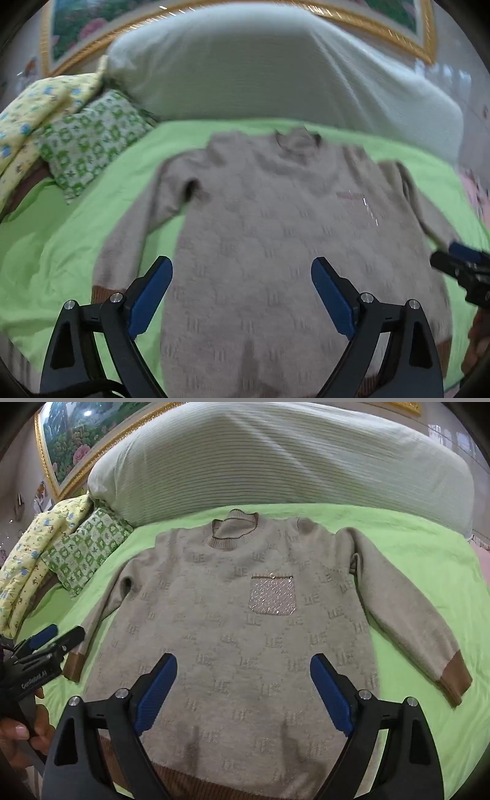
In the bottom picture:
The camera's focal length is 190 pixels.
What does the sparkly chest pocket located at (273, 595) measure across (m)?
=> 0.066m
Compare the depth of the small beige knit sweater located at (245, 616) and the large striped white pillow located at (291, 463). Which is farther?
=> the large striped white pillow
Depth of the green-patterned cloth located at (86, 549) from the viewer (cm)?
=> 46.4cm
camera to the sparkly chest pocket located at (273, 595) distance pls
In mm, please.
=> 271mm
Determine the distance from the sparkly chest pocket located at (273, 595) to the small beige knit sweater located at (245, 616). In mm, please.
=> 52mm
